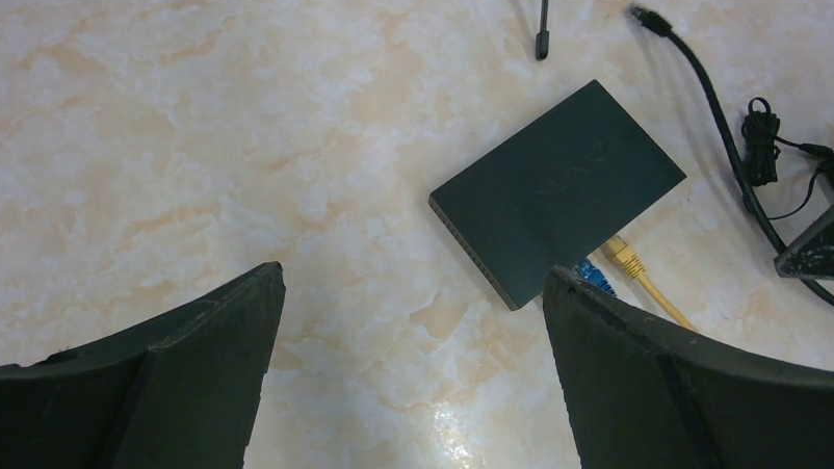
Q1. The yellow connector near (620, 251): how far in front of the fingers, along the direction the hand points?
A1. 10 cm

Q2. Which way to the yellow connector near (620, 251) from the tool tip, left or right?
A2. right

